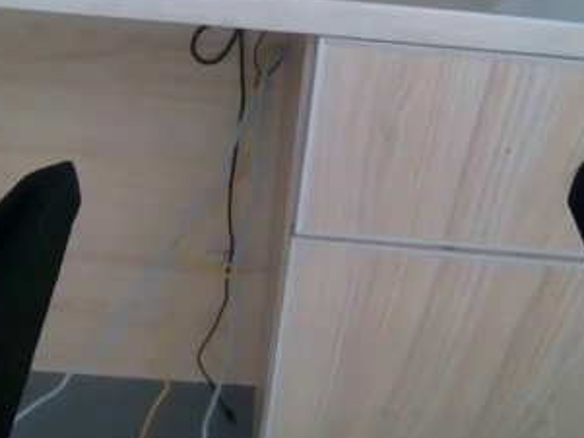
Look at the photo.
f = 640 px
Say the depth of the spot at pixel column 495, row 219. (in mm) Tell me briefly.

The z-distance from the camera to the spot at pixel column 495, row 219 is 405 millimeters.

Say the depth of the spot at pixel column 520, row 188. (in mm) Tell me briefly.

The z-distance from the camera to the spot at pixel column 520, row 188 is 387 millimeters.

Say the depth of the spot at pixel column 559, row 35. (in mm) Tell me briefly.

The z-distance from the camera to the spot at pixel column 559, row 35 is 320 millimeters.

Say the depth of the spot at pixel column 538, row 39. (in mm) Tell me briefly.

The z-distance from the camera to the spot at pixel column 538, row 39 is 321 millimeters.

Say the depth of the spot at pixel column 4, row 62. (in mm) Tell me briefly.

The z-distance from the camera to the spot at pixel column 4, row 62 is 793 millimeters.

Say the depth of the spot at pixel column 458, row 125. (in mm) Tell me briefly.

The z-distance from the camera to the spot at pixel column 458, row 125 is 357 millimeters.

